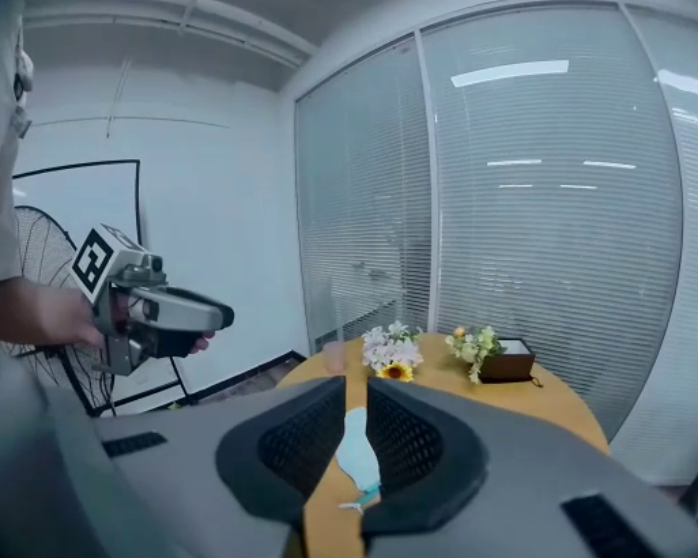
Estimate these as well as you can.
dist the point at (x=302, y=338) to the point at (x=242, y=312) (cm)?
59.2
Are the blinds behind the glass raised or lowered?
The blinds are lowered.
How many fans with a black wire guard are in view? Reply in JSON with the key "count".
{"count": 1}
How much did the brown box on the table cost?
The photo doesn't show what the brown box cost, so I can't tell.
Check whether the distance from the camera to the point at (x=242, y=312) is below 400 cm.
Yes
